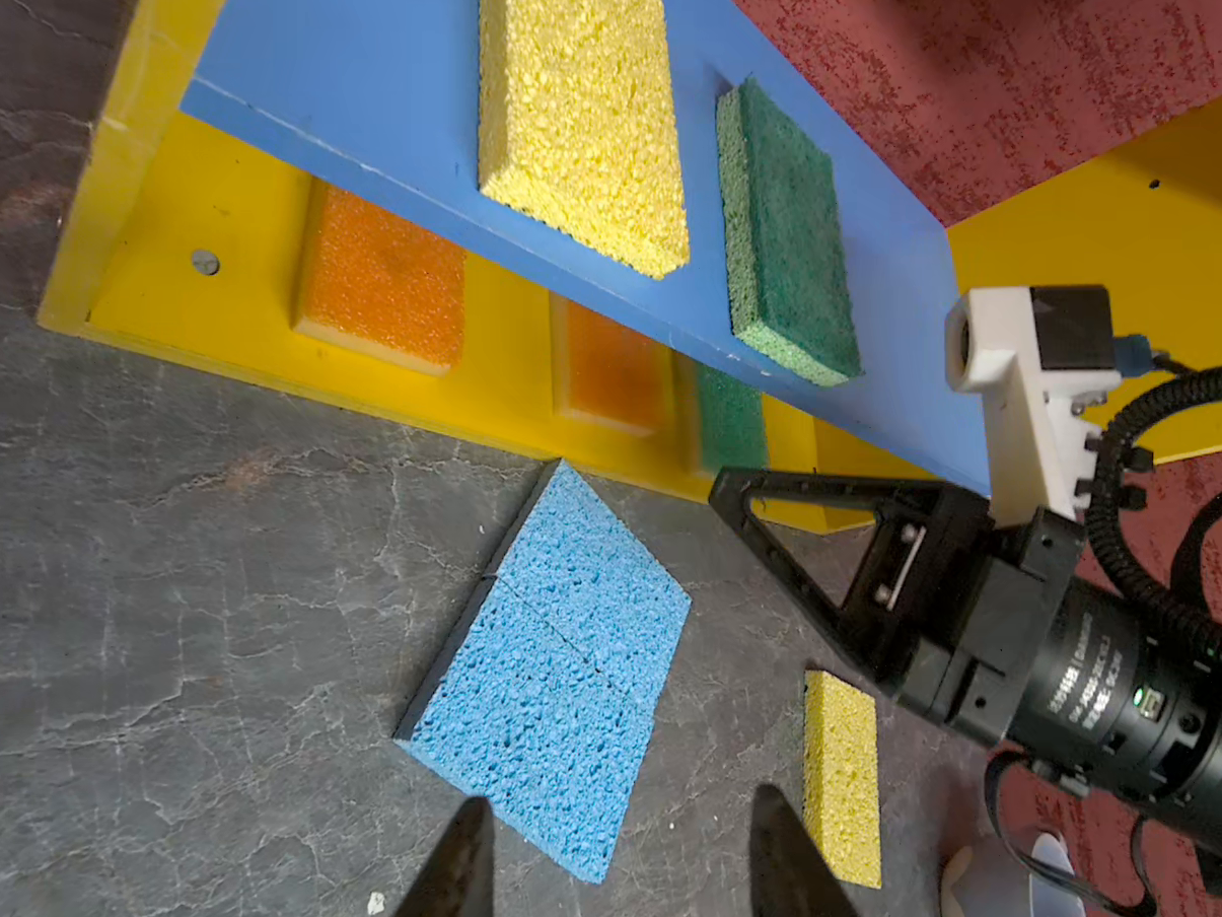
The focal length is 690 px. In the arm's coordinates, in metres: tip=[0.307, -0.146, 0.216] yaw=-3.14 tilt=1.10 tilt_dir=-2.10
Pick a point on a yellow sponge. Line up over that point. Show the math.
Yellow sponge: at (579, 113)
Spot straight below the gripper: (180, 792)
Error right in the image ≈ 0.028 m
Error up in the image ≈ 0.180 m
Image right, in the arm's axes = (cos(yaw), sin(yaw)) = (cos(-3.14), sin(-3.14)) = (-1.000, -0.002)
Image up, in the arm's axes = (-sin(yaw), cos(yaw)) = (0.002, -1.000)
Move = error right × image right + error up × image up = 0.028 × (-1.000, -0.002) + 0.180 × (0.002, -1.000) = (-0.028, -0.180) m
Goal = tip + move = (0.307, -0.146) + (-0.028, -0.180) = (0.279, -0.326) m
Distance to move = √((-0.028)² + (-0.180)²) = 0.182 m
Lined up before the move (within 0.02 m)? 0.182 ≥ 0.02, so no
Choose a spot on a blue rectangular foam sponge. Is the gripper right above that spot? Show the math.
Blue rectangular foam sponge: at (524, 721)
Spot straight below the gripper: (180, 792)
Error right in the image ≈ 0.131 m
Error up in the image ≈ 0.023 m
Image right, in the arm's axes = (cos(yaw), sin(yaw)) = (cos(-3.14), sin(-3.14)) = (-1.000, -0.002)
Image up, in the arm's axes = (-sin(yaw), cos(yaw)) = (0.002, -1.000)
Move = error right × image right + error up × image up = 0.131 × (-1.000, -0.002) + 0.023 × (0.002, -1.000) = (-0.131, -0.023) m
Goal = tip + move = (0.307, -0.146) + (-0.131, -0.023) = (0.176, -0.169) m
Distance to move = √((-0.131)² + (-0.023)²) = 0.133 m
Lined up (within 0.02 m)? 0.133 ≥ 0.02, so no
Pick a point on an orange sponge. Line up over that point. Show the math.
Orange sponge: at (382, 273)
Spot straight below the gripper: (180, 792)
Error right in the image ≈ 0.026 m
Error up in the image ≈ 0.189 m
Image right, in the arm's axes = (cos(yaw), sin(yaw)) = (cos(-3.14), sin(-3.14)) = (-1.000, -0.002)
Image up, in the arm's axes = (-sin(yaw), cos(yaw)) = (0.002, -1.000)
Move = error right × image right + error up × image up = 0.026 × (-1.000, -0.002) + 0.189 × (0.002, -1.000) = (-0.026, -0.189) m
Goal = tip + move = (0.307, -0.146) + (-0.026, -0.189) = (0.281, -0.335) m
Distance to move = √((-0.026)² + (-0.189)²) = 0.191 m
Lined up before the move (within 0.02 m)? 0.191 ≥ 0.02, so no
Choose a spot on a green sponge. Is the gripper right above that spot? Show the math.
Green sponge: at (775, 171)
Spot straight below the gripper: (180, 792)
Error right in the image ≈ 0.134 m
Error up in the image ≈ 0.225 m
Image right, in the arm's axes = (cos(yaw), sin(yaw)) = (cos(-3.14), sin(-3.14)) = (-1.000, -0.002)
Image up, in the arm's axes = (-sin(yaw), cos(yaw)) = (0.002, -1.000)
Move = error right × image right + error up × image up = 0.134 × (-1.000, -0.002) + 0.225 × (0.002, -1.000) = (-0.134, -0.225) m
Goal = tip + move = (0.307, -0.146) + (-0.134, -0.225) = (0.173, -0.371) m
Distance to move = √((-0.134)² + (-0.225)²) = 0.262 m
Lined up (within 0.02 m)? 0.262 ≥ 0.02, so no
